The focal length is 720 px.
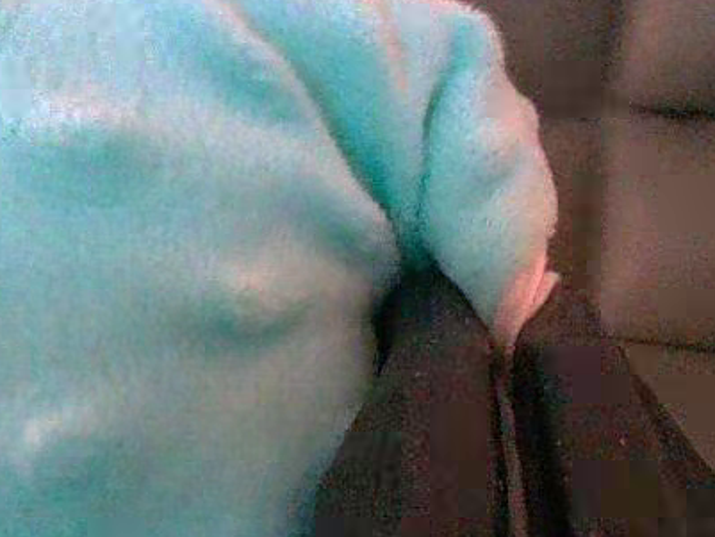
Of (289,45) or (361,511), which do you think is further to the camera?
(289,45)

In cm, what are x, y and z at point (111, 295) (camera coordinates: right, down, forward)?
(-2.4, 0.3, 7.2)

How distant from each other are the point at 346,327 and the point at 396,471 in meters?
0.024

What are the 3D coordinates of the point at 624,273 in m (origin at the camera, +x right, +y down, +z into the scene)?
(0.306, 0.006, 0.801)

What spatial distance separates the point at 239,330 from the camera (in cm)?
7.5

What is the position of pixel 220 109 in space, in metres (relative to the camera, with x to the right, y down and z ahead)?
(-0.015, -0.017, 0.079)

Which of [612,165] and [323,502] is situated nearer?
[323,502]

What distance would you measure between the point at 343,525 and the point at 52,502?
2.7cm

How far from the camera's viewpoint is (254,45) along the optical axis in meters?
0.082

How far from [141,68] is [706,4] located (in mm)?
795

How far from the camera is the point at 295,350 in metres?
0.079

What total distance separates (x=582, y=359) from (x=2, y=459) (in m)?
0.056

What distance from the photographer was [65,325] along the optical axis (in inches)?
2.82

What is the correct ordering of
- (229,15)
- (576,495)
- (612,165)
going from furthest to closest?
(612,165)
(229,15)
(576,495)

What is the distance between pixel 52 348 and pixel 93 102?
24 millimetres

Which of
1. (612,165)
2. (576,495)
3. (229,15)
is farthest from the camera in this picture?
(612,165)

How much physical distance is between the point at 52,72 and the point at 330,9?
3.2 cm

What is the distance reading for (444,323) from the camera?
8.1 centimetres

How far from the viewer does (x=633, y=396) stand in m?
0.069

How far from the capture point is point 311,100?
0.086 metres

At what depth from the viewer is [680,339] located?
0.784m

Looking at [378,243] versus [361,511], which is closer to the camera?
[361,511]

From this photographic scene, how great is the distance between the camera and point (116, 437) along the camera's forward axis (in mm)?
70
